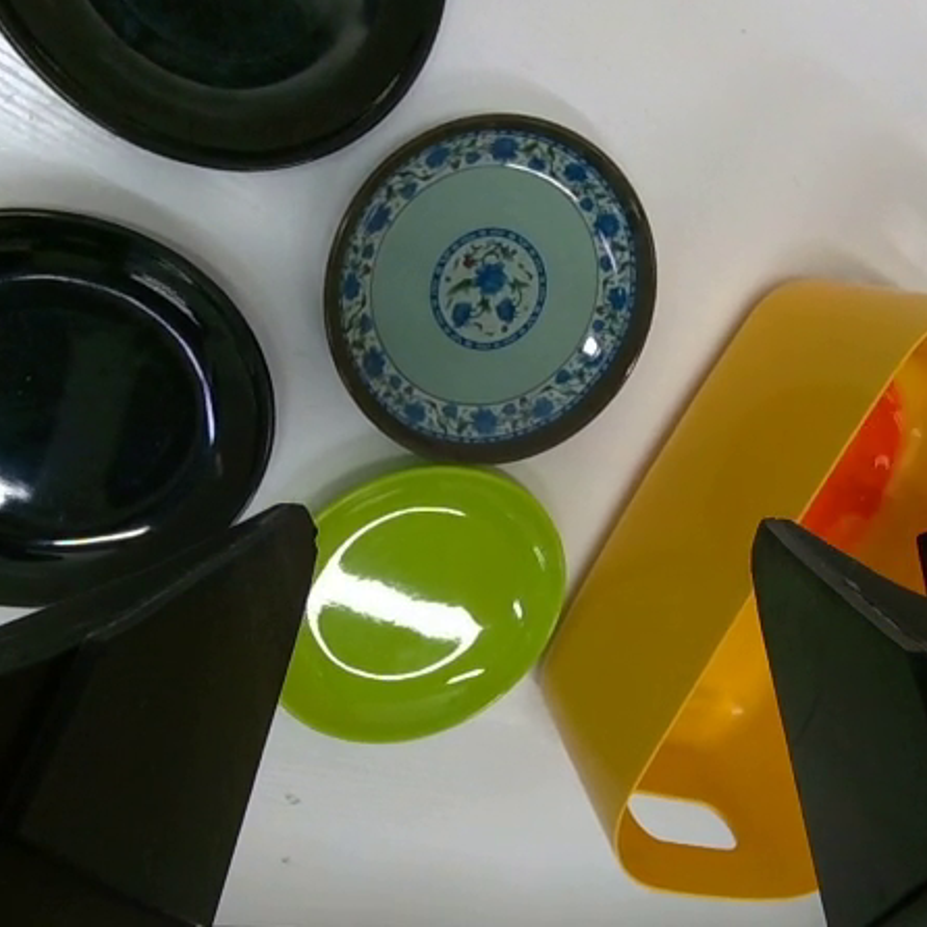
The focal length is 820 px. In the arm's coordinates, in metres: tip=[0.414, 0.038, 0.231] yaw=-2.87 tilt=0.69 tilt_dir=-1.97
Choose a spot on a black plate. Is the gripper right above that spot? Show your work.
Black plate: pixel (225, 48)
Spot straight below the gripper: (306, 306)
Offset right in the picture: about -0.020 m
Offset up in the picture: about 0.094 m
Picture right, in the arm's axes = (cos(yaw), sin(yaw)) = (cos(-2.87), sin(-2.87)) = (-0.963, -0.268)
Picture up, in the arm's axes = (-sin(yaw), cos(yaw)) = (0.268, -0.963)
Move = offset right * picture right + offset up * picture up = -0.020 * (-0.963, -0.268) + 0.094 * (0.268, -0.963) = (0.044, -0.085) m
Goal = tip + move = (0.414, 0.038) + (0.044, -0.085) = (0.458, -0.047) m
Distance to move = sqrt(0.044^2 + (-0.085)^2) = 0.096 m
Lined up (within 0.02 m)? 0.096 >= 0.02, so no
